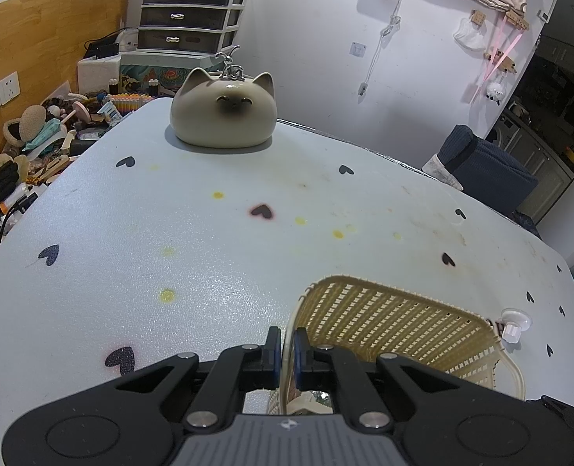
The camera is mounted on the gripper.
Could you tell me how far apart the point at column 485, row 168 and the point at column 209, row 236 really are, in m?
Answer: 0.834
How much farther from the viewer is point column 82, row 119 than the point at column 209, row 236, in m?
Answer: 0.428
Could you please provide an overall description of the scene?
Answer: The scene shows a pale tabletop decorated with dark hearts and small yellow spots, with a beige perforated basket in front of the black gripper. A cream, rounded container with cat-like ears stands near the far edge of the table. Assorted small items are piled at the left, and a plain, light-coloured wall rises behind the table.
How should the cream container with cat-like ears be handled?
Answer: Gently, keeping it upright.
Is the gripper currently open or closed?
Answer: It is open.
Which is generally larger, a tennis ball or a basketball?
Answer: A basketball is generally larger than a tennis ball.
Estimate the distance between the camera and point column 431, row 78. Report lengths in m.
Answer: 0.978
